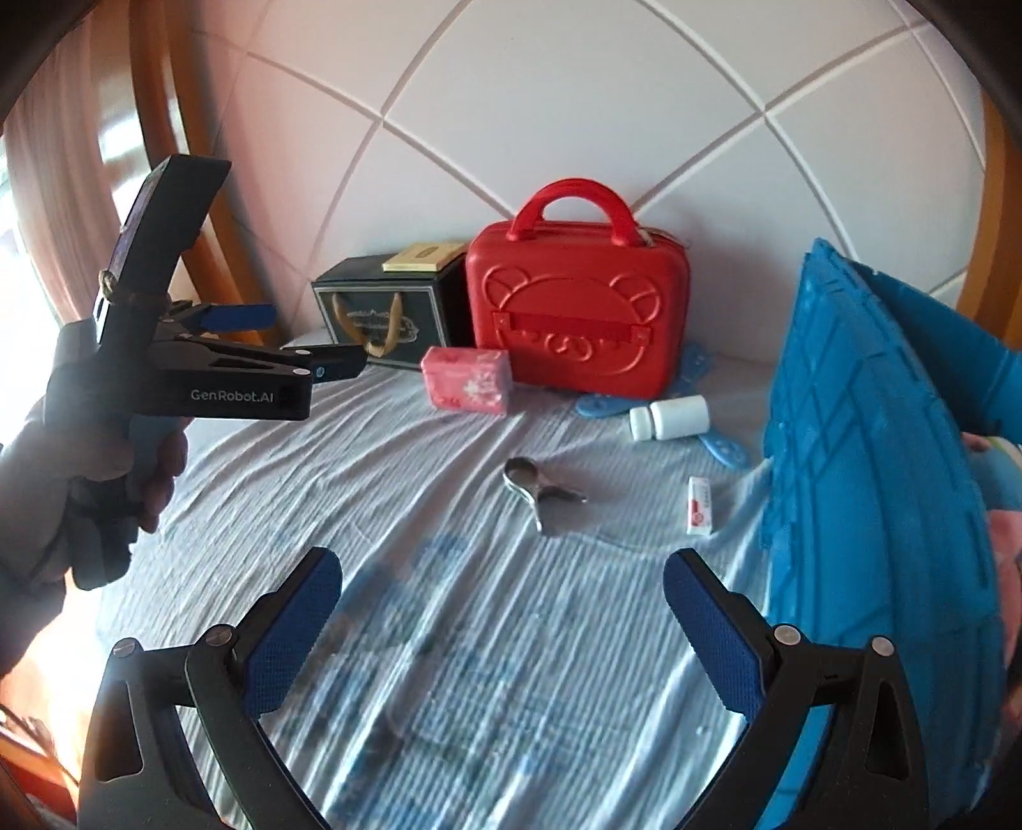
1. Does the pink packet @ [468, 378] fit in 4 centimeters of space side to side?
No.
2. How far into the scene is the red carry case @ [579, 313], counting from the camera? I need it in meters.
0.48
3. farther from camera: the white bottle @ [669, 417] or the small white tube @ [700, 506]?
white bottle
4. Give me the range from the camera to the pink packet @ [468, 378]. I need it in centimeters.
54
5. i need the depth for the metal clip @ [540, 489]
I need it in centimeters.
46
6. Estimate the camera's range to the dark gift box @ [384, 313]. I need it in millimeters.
613
